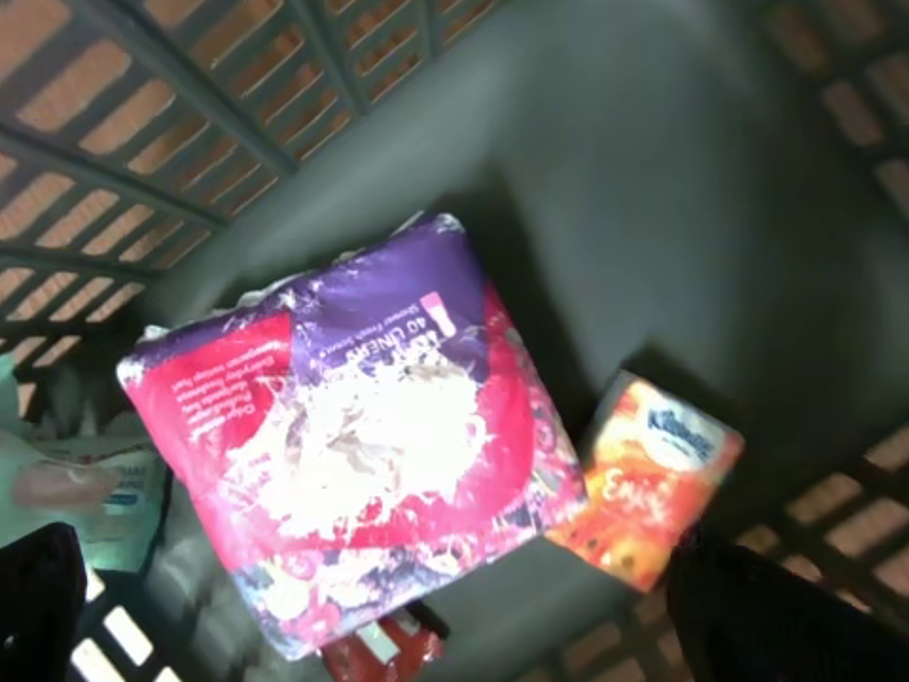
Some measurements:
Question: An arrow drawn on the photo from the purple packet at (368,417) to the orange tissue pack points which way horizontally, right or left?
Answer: right

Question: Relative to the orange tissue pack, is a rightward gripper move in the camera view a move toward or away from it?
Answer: toward

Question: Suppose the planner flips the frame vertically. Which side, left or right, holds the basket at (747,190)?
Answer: right

